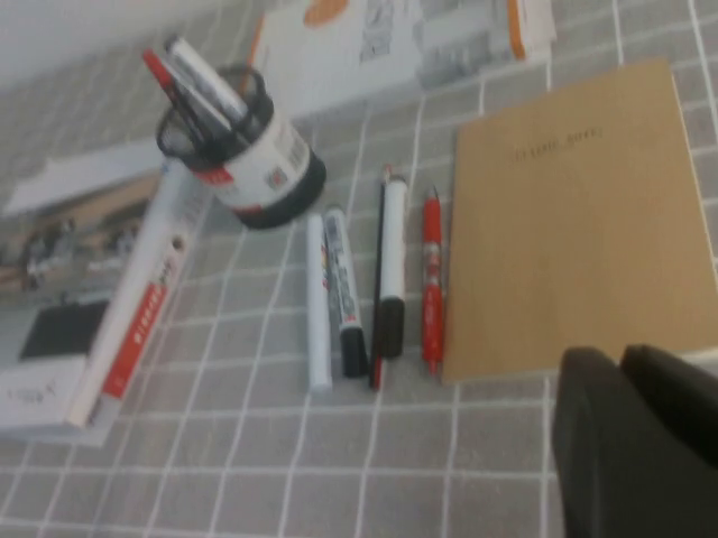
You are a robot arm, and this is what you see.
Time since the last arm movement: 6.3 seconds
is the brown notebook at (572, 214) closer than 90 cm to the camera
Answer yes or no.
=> yes
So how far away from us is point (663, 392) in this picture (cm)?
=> 9.9 cm
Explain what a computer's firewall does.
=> A firewall monitors network traffic and blocks connections that its rules don't allow.
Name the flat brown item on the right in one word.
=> Notebook
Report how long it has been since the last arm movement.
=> It has been 6.3 seconds since the last arm movement.
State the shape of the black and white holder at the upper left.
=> Round, like a cylinder
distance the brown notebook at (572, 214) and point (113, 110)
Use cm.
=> 58.2 cm
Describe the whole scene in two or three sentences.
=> Several pens and markers lie side by side on a grey tiled surface, next to a plain brown notebook. A black and white cup holding more pens stands at the upper left, with packaging and other items around it. A dark, blurry shape shows at the lower right edge.
